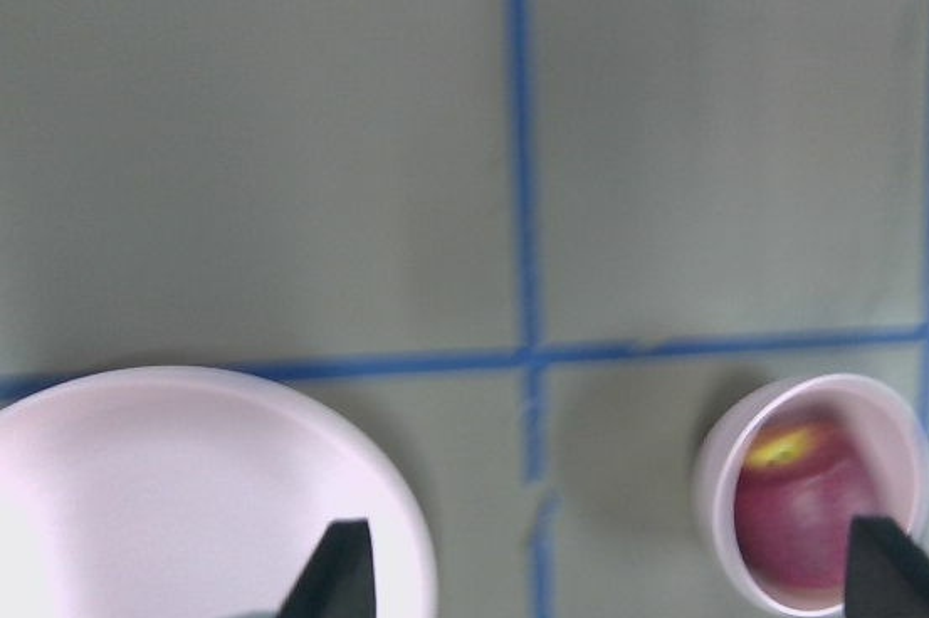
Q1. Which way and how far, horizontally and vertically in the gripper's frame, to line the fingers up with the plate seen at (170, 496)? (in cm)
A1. 15.8 cm left, 4.0 cm down.

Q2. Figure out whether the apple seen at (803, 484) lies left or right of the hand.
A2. Right.

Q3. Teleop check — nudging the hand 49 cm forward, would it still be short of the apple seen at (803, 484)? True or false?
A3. False.

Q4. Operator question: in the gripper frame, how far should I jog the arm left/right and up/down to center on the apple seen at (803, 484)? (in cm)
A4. 10.6 cm right, 6.7 cm down.

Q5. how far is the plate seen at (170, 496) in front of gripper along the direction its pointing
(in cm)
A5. Approx. 12.7 cm.

